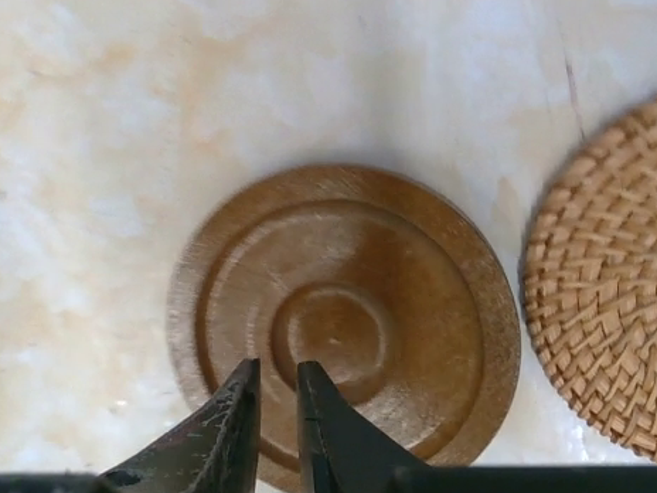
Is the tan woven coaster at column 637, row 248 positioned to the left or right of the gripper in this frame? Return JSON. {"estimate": "right"}
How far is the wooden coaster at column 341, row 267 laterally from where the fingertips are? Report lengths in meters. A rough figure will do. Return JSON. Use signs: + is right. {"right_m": 0.02}
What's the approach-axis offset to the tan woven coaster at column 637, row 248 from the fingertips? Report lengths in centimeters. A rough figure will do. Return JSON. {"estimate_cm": 2}
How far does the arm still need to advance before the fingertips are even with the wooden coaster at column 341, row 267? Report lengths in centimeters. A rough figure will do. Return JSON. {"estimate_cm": 3}
